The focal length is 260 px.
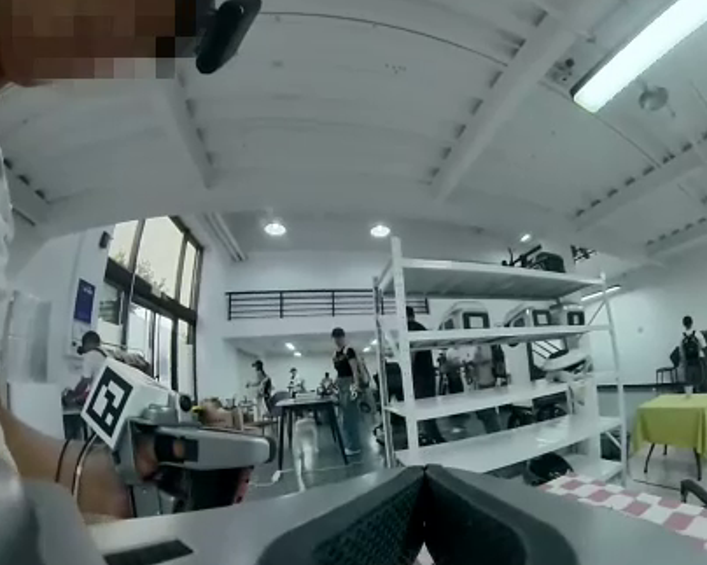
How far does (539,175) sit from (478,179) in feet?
1.962

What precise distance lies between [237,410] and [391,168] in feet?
19.179

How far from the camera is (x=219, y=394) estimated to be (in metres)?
6.222

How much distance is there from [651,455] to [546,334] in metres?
2.138

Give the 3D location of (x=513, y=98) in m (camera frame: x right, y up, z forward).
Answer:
(0.840, 1.130, 1.266)

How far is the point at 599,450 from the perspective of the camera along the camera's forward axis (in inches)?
59.83

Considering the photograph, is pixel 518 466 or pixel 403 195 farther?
pixel 403 195

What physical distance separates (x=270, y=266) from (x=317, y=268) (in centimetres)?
127.8

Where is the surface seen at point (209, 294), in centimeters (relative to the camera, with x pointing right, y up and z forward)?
(-368.5, -20.5, 676.4)

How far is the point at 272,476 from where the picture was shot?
228.9cm

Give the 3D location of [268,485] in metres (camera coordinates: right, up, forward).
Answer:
(-0.919, -1.843, 2.102)

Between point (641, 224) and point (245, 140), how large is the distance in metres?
4.607

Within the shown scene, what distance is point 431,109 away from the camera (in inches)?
65.40

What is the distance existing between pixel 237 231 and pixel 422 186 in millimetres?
5787

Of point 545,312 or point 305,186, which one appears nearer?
point 545,312

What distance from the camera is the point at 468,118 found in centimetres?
167.8

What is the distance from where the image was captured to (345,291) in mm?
7245

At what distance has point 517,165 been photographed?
6.661 feet

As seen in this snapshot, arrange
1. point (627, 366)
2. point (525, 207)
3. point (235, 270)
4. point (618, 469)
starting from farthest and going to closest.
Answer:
point (235, 270)
point (627, 366)
point (525, 207)
point (618, 469)

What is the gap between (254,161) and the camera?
7.051 ft

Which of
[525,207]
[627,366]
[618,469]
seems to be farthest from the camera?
[627,366]

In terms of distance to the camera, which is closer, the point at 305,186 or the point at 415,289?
the point at 415,289

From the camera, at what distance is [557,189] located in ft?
7.261
